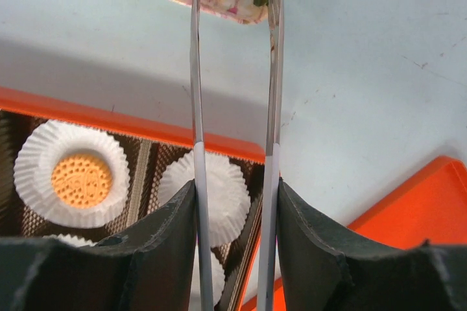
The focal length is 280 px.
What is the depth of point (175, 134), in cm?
20.9
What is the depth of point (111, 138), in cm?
23.5
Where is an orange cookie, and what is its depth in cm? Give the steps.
Position in the image: (82, 175)
Endpoints: (56, 193), (108, 167)
Size in pixels = √((108 - 56)² + (193 - 167)²) = 58 px
Real size ≈ 5.0 cm
Distance from the camera = focal length × real size / size in pixels = 280 × 5.0 / 58 = 24.1 cm
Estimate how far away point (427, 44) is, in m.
0.274
